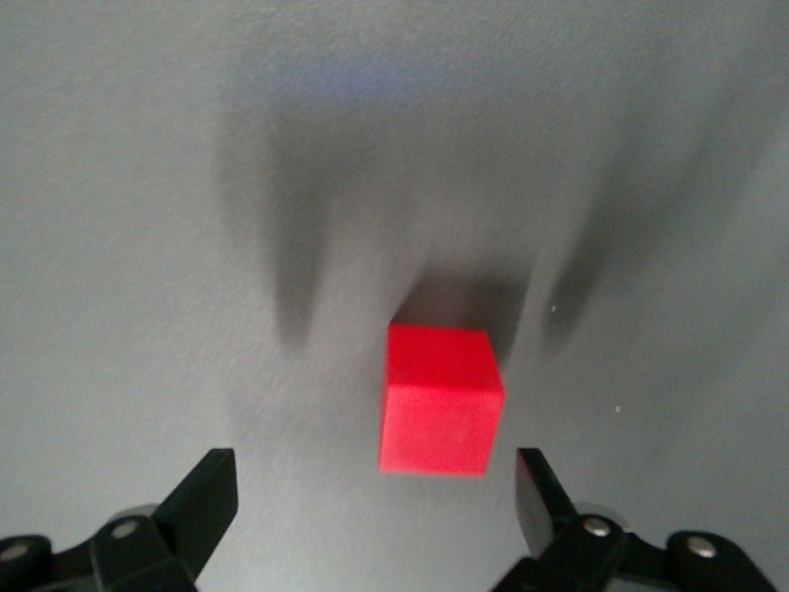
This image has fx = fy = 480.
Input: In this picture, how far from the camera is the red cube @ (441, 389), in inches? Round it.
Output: 6 in.
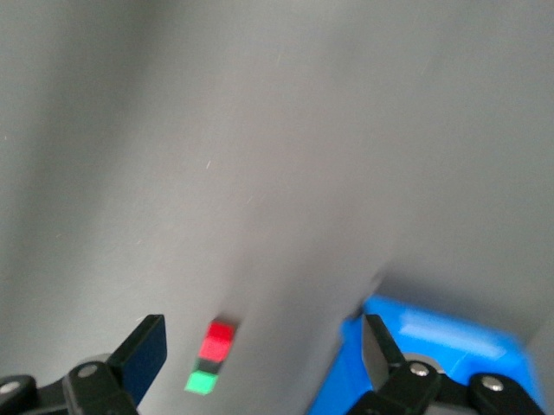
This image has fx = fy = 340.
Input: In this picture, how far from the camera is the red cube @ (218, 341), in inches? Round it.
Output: 19 in.
